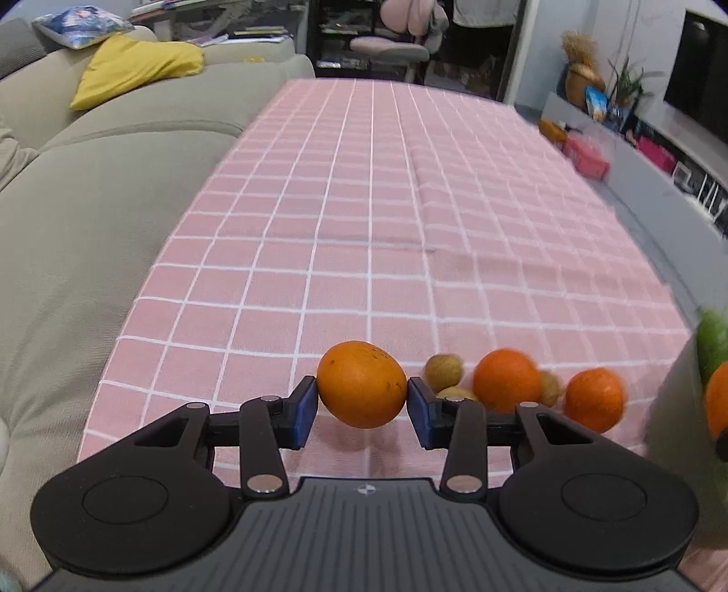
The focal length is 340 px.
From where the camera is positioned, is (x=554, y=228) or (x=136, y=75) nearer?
(x=554, y=228)

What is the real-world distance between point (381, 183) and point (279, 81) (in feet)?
2.183

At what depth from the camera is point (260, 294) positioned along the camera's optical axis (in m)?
0.246

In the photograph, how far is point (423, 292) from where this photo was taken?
264mm

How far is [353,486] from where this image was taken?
58mm

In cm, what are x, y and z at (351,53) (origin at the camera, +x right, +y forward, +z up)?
(-11.7, 205.3, 187.9)

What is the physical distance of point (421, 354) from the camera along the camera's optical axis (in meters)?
0.225

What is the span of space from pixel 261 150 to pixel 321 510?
1.511 feet

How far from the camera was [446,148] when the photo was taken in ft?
1.539

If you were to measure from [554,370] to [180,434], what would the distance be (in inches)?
9.62

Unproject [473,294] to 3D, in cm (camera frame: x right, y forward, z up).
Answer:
(8.7, 26.8, 0.6)

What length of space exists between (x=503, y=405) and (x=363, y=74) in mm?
2594

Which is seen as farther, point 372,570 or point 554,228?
point 554,228

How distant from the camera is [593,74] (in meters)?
1.518

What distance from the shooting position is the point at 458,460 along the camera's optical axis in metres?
0.069

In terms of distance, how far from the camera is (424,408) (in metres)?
0.109

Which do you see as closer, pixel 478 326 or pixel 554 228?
pixel 478 326

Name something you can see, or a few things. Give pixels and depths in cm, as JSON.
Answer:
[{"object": "pink checked cloth", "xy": [373, 217], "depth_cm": 32.2}]
